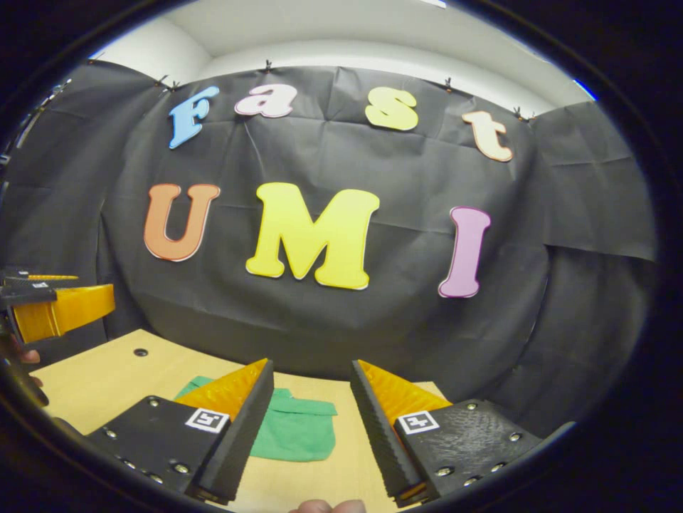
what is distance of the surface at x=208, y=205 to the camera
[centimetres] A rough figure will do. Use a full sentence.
The camera sees the surface at x=208, y=205 at a depth of 62cm.

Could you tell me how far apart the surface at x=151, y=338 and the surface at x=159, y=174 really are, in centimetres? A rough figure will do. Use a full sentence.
The segment joining the surface at x=151, y=338 and the surface at x=159, y=174 has a length of 71cm.

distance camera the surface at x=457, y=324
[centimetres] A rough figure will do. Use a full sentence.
Looking through the camera, the surface at x=457, y=324 is about 64cm away.

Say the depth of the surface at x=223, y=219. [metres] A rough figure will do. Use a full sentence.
The camera sees the surface at x=223, y=219 at a depth of 0.62m.

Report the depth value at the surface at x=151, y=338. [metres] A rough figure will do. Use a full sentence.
The surface at x=151, y=338 lies at roughly 0.58m from the camera.

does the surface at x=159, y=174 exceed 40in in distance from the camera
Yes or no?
No.

